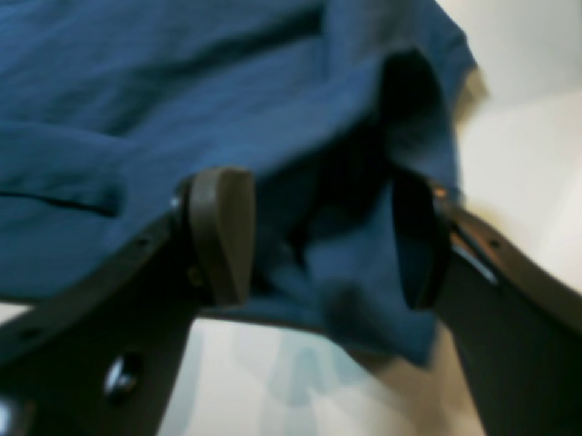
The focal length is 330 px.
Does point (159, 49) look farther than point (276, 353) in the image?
Yes

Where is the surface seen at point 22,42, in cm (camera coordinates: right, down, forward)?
(-19.0, -12.5, 25.2)

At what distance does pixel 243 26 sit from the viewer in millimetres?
245

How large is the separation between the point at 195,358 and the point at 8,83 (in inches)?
8.75

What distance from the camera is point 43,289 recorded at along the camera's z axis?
0.166m

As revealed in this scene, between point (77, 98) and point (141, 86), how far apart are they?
1.61 inches

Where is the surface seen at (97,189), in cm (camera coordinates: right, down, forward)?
(-9.8, -1.5, 17.9)

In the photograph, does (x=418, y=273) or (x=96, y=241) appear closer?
(x=418, y=273)

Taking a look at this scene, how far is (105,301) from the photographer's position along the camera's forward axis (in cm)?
6.4

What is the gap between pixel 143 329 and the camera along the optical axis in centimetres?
7.4

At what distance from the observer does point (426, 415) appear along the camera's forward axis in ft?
0.534

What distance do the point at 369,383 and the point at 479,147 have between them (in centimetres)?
16.4

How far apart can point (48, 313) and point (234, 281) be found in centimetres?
4.1

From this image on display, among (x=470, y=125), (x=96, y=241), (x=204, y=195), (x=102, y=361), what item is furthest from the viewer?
(x=470, y=125)

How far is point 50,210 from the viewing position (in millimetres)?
180

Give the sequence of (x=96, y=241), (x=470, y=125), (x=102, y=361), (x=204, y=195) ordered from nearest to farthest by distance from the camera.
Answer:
(x=102, y=361) → (x=204, y=195) → (x=96, y=241) → (x=470, y=125)

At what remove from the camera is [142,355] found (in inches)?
2.91

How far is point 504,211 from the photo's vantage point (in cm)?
19.7

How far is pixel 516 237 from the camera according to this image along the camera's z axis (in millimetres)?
191

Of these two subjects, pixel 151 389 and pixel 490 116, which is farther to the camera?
pixel 490 116

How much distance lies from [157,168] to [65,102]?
104mm

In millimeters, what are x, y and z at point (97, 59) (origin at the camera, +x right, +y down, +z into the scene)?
(-133, -110, 242)

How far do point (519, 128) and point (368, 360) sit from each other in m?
0.186
